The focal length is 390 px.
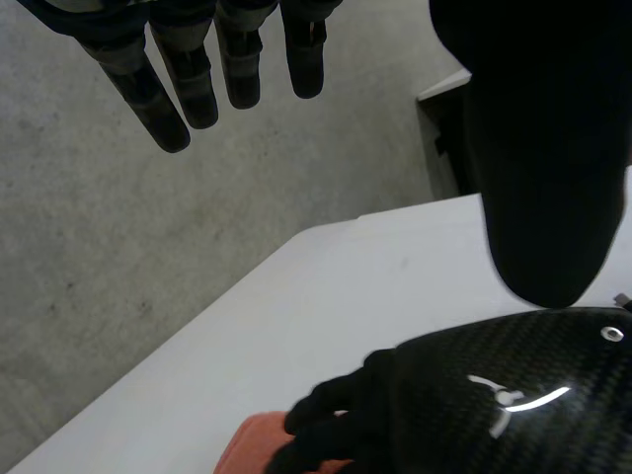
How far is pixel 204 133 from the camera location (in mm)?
746
